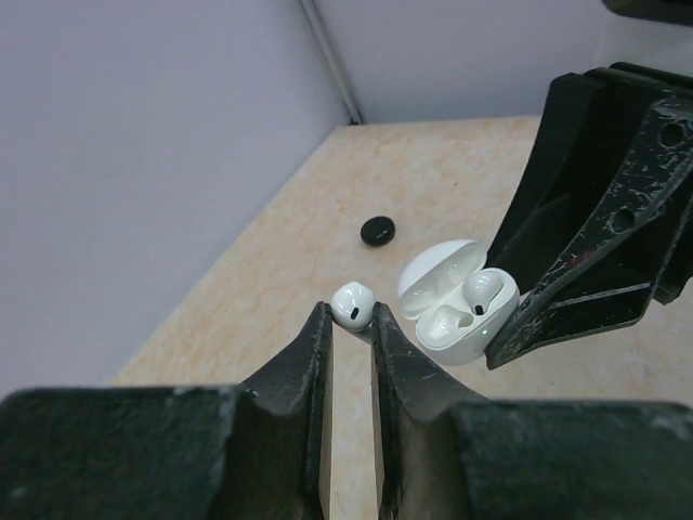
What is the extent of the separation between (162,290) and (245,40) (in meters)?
0.429

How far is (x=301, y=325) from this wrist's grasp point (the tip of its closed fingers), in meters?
0.394

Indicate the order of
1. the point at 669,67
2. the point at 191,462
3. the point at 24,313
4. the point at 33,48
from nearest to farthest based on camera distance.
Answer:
the point at 191,462, the point at 669,67, the point at 33,48, the point at 24,313

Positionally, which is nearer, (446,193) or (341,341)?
(341,341)

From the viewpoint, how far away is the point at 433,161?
666 mm

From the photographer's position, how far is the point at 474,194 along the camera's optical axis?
1.893 ft

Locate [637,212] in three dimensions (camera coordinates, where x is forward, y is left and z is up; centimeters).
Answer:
(15.5, -10.6, 1.8)

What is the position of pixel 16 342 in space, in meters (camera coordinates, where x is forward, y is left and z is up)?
(0.524, 0.420, -0.103)

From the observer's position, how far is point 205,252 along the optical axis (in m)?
0.708

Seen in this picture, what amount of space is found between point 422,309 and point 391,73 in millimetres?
714

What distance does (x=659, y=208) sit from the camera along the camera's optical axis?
16.0 centimetres

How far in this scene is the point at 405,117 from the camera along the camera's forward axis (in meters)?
0.854

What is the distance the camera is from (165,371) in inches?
22.54

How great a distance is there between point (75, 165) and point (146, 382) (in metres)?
0.300

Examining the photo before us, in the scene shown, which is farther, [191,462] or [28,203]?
[28,203]

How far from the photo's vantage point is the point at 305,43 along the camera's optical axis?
79.5 centimetres

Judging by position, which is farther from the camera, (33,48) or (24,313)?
(24,313)

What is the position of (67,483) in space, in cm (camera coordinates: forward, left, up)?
(3.0, 2.0, -1.6)

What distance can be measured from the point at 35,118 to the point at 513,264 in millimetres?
564

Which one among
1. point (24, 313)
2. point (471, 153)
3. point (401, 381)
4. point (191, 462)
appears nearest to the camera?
point (191, 462)

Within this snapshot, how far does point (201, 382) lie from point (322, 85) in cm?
61.1

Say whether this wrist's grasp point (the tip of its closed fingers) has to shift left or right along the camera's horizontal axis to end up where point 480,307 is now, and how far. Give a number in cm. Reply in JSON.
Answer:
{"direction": "right", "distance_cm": 5.2}

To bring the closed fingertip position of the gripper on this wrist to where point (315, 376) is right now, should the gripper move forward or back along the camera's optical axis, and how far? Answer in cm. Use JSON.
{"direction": "back", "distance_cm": 6.3}

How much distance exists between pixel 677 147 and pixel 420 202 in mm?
471

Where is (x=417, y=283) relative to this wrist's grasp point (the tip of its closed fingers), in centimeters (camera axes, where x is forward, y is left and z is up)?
(2.8, -2.6, 1.0)

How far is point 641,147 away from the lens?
0.501 ft

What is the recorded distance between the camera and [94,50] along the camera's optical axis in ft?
1.734
